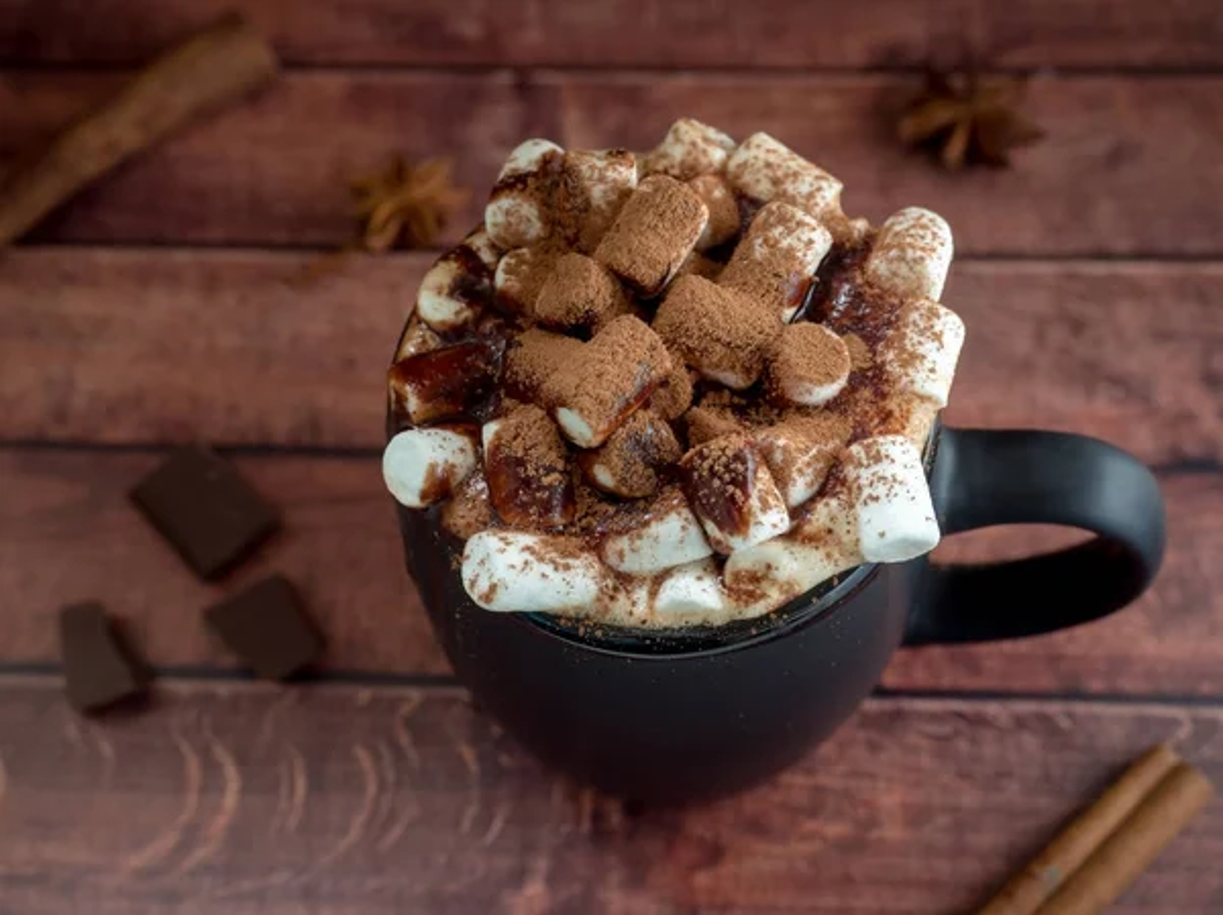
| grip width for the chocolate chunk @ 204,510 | 2.7 cm. |
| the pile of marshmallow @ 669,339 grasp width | 8.7 cm. |
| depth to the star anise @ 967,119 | 48.0 cm. |
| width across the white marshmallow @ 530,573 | 1.2 cm. |
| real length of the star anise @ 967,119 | 3.2 cm. |
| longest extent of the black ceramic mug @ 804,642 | 11.4 cm. |
